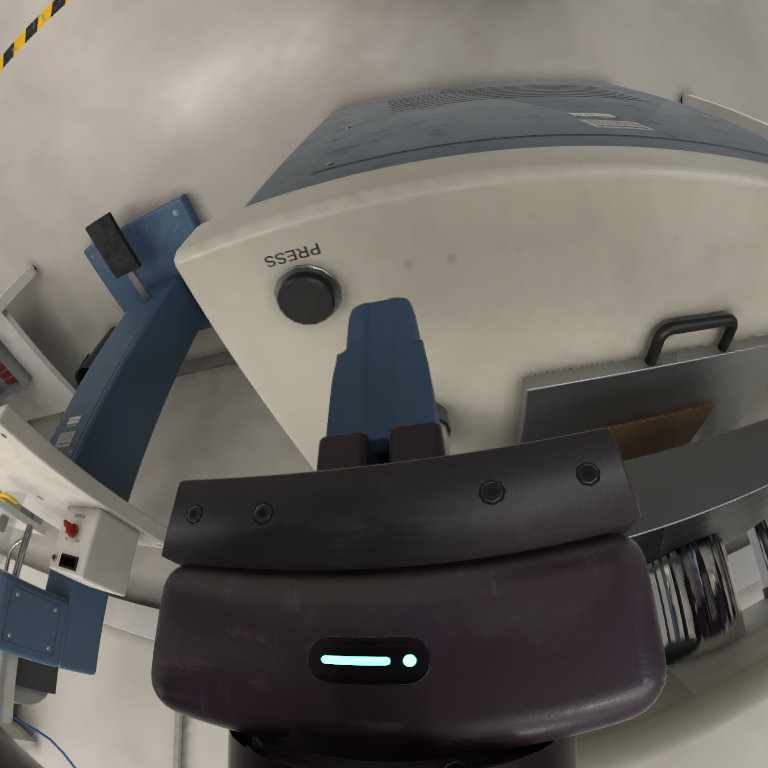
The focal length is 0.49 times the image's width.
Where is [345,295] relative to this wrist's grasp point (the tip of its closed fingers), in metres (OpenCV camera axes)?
(-0.029, -0.046, 0.121)

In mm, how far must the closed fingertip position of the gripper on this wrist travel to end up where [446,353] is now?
170

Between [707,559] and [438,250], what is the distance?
385 mm

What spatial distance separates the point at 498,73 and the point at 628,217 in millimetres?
876

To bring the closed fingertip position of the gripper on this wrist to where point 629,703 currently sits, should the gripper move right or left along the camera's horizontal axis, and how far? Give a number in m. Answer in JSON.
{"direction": "right", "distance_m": 0.033}

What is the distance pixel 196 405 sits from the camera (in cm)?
128.5

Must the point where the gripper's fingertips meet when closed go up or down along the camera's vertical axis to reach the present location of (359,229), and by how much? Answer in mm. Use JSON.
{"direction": "up", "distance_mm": 80}

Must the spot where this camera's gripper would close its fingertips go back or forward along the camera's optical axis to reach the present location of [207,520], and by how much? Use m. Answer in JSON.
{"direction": "back", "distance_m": 0.062}

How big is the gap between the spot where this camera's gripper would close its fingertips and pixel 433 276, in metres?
0.128

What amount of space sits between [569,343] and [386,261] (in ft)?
0.552

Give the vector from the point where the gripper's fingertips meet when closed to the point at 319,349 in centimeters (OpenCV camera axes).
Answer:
(-5.3, -1.2, 15.9)

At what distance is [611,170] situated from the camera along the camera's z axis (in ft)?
0.580

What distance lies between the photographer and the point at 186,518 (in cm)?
7.0

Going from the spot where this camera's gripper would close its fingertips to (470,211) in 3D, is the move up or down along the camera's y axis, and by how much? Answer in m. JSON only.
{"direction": "up", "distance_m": 0.090}

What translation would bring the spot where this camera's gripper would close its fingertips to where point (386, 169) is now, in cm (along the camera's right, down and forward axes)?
(-0.1, -13.1, 9.4)

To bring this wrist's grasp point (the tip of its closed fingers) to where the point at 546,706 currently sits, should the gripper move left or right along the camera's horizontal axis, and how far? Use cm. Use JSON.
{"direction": "right", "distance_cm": 2.0}

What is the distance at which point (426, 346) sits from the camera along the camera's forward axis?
288 millimetres

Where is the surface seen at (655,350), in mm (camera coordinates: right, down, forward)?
(240, -30, 268)

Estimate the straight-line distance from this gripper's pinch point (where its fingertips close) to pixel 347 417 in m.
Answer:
0.050

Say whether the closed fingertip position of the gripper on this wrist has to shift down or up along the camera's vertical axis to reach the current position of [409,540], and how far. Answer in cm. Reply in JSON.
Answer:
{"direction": "down", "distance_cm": 4.1}
